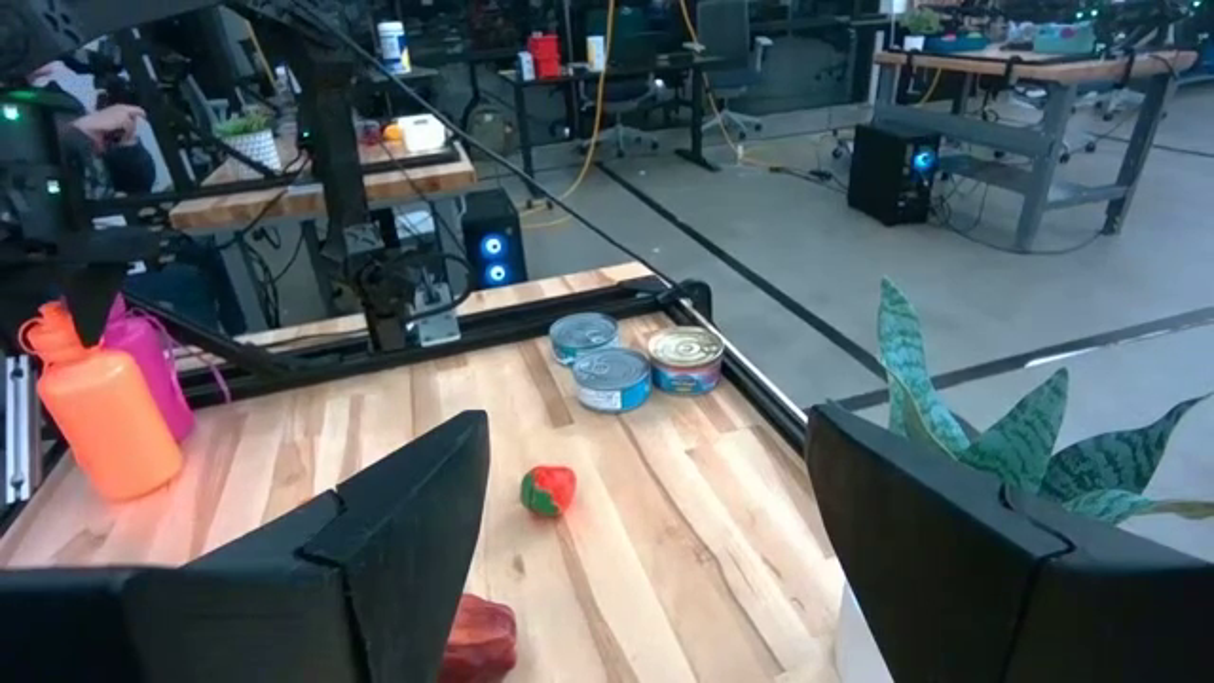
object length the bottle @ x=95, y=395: 19.3 centimeters
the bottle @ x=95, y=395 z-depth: 54.6 centimeters
